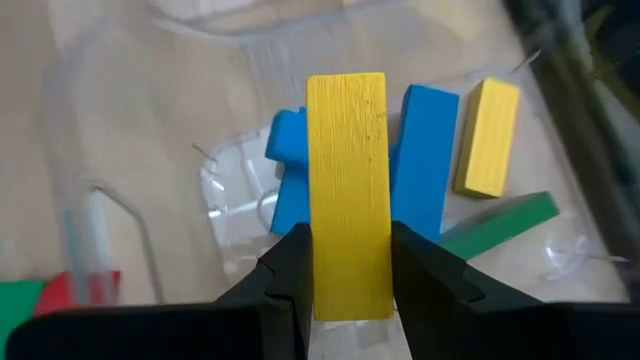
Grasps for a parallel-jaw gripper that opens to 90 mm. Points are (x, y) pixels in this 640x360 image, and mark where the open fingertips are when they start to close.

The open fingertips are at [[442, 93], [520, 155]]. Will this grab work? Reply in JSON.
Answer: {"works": true}

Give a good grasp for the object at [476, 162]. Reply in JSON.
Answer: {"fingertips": [[445, 133], [510, 152]]}

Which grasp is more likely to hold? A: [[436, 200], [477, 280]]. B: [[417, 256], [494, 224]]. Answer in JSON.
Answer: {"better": "A", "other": "finger_hits_object"}

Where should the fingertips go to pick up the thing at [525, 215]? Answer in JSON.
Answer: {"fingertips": [[472, 199], [497, 254]]}

